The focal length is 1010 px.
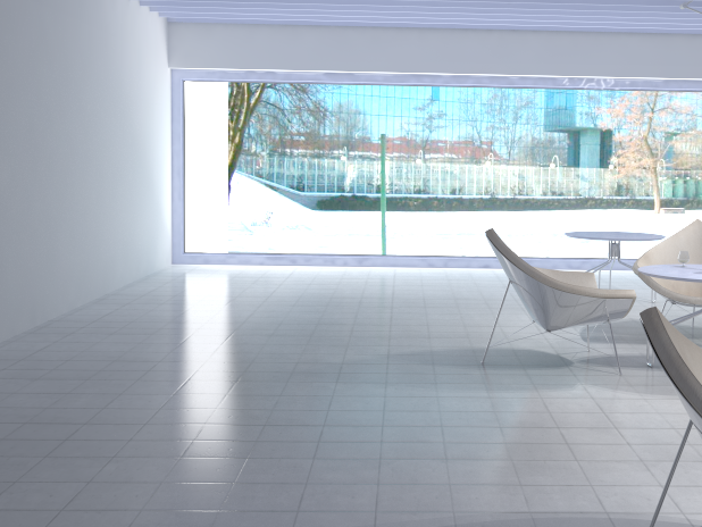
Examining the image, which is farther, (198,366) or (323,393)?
(198,366)

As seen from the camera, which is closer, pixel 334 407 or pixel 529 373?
pixel 334 407

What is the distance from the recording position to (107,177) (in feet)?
27.2

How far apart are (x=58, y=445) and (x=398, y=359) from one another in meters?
2.19

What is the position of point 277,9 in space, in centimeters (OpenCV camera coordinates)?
(-68, -237, 946)

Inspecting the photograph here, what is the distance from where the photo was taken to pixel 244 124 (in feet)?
39.7

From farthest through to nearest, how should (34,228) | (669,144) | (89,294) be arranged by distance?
(669,144) → (89,294) → (34,228)

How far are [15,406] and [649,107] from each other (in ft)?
29.9

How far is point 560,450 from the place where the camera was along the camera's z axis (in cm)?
393

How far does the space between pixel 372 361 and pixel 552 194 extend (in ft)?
22.6

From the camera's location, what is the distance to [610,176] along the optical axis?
11.9 metres

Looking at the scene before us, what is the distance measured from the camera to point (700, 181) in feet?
39.0

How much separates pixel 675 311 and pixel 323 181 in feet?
18.2

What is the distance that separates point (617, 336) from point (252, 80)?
5352 mm

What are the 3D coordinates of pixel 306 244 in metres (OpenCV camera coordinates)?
(-0.53, -0.23, 12.21)

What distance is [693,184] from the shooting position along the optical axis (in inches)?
468

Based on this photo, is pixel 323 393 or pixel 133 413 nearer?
pixel 133 413

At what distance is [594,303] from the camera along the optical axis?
204 inches

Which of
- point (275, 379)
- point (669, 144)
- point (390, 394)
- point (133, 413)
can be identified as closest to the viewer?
point (133, 413)

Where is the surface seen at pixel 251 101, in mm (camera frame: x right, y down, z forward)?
(-1171, -1921, 12065)

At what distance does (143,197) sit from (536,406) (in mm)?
5688

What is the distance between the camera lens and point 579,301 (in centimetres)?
519

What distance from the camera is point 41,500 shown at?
134 inches
